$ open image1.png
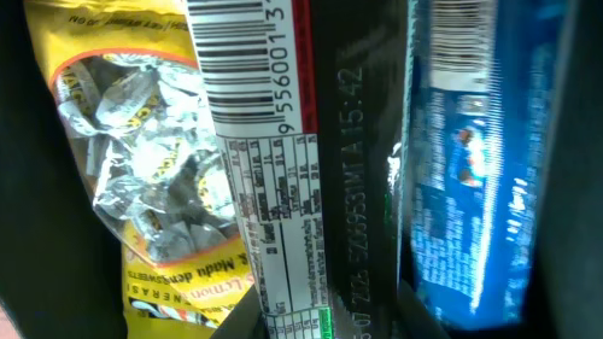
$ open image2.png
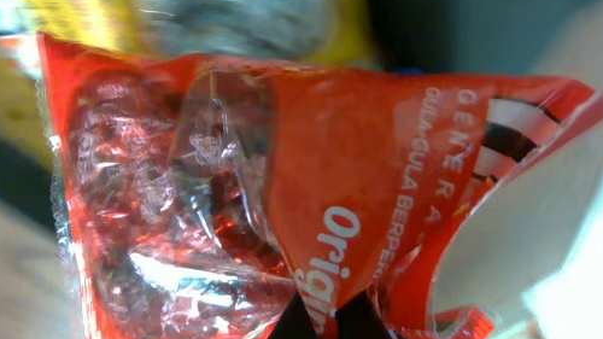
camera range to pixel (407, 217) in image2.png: 7.5 cm
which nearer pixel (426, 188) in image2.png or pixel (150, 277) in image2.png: pixel (426, 188) in image2.png
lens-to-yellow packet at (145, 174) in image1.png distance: 13.6 cm
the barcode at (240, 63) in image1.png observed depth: 5.5 cm
